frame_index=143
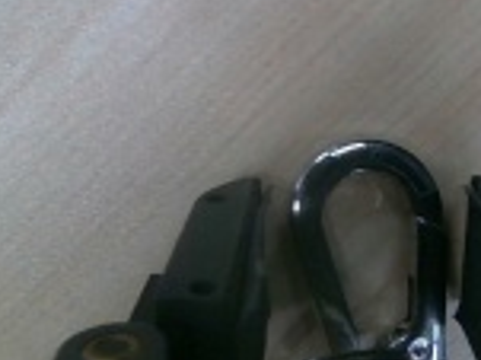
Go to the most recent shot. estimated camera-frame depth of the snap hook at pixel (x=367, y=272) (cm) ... 10.3
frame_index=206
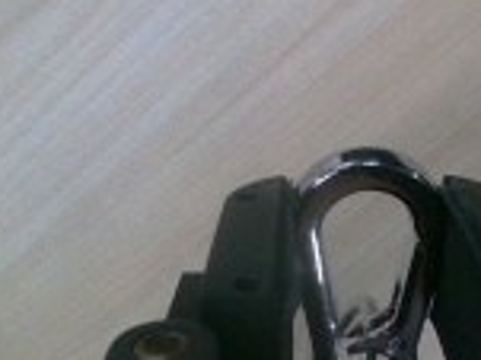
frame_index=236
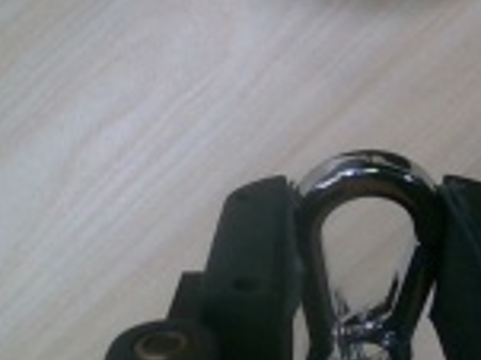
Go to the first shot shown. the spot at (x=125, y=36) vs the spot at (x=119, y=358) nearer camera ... spot at (x=119, y=358)
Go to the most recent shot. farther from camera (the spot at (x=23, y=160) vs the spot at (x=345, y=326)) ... spot at (x=23, y=160)
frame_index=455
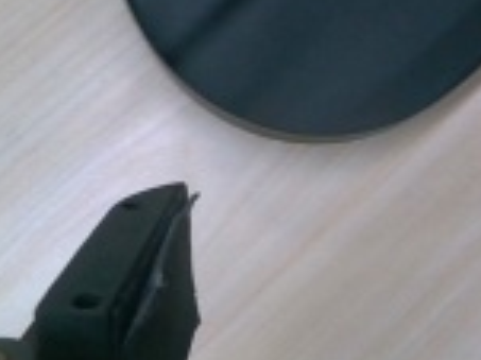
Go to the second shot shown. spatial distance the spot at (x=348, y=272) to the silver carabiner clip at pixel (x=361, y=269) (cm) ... 0.4
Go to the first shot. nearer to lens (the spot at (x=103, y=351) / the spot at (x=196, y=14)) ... spot at (x=103, y=351)
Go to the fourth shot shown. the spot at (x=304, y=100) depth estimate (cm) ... 27.2
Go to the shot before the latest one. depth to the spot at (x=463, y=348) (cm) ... 9.0
